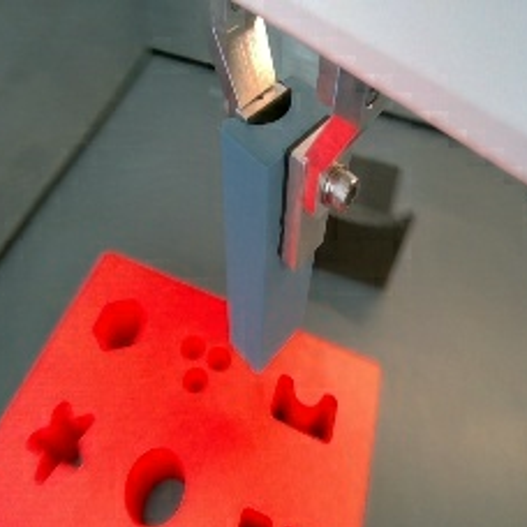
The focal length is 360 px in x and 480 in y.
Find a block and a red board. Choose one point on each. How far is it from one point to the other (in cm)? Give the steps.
Block: at (269, 301), depth: about 15.6 cm
Red board: at (142, 384), depth: about 24.5 cm
Offset in the image plane: about 9.4 cm
Depth offset = 24.5 - 15.6 = 8.9 cm
Straight-line distance = sqrt(offset in the image plane^2 + depth offset^2) = sqrt(9.4^2 + 8.9^2) = 12.9 cm
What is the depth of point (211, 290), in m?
0.346
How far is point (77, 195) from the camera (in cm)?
39.6
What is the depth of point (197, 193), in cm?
40.6
